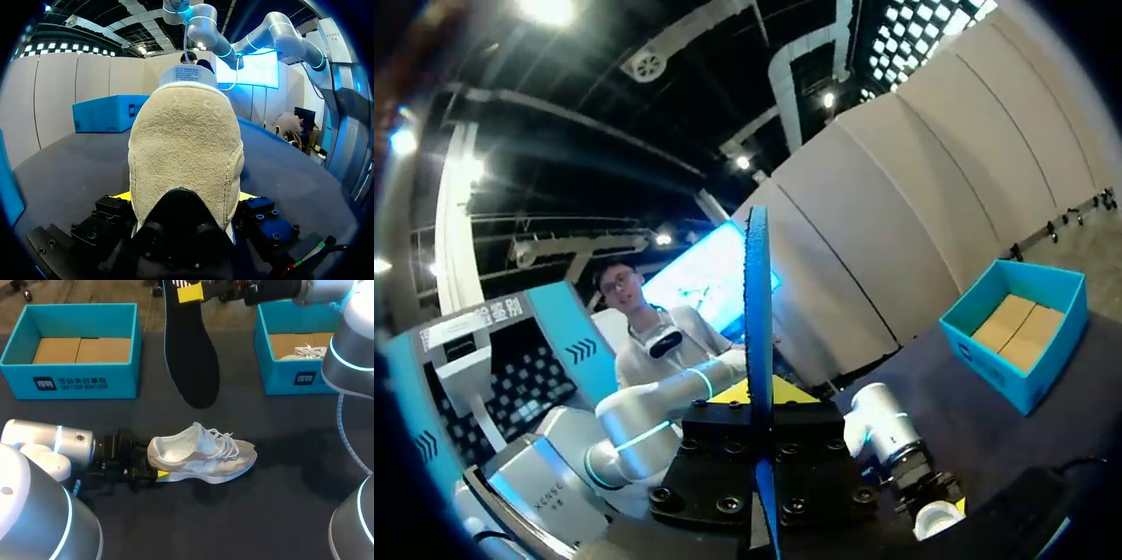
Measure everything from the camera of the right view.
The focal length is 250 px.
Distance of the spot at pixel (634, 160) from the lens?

The depth of the spot at pixel (634, 160) is 12.6 ft.

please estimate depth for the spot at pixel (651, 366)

The photo places the spot at pixel (651, 366) at a depth of 2.7 ft.

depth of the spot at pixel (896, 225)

The spot at pixel (896, 225) is at a depth of 5.1 ft.

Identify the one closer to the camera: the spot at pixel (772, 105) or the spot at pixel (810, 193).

Comparing the spot at pixel (772, 105) and the spot at pixel (810, 193), the smaller distance from the camera belongs to the spot at pixel (810, 193).

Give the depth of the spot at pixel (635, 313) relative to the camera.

From the lens, the spot at pixel (635, 313) is about 3.0 ft away.

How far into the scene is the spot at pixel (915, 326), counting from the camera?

As far as I can tell, the spot at pixel (915, 326) is 5.7 ft from the camera.

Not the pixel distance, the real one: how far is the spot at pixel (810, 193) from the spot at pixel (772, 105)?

The distance of the spot at pixel (810, 193) from the spot at pixel (772, 105) is about 14.5 ft.

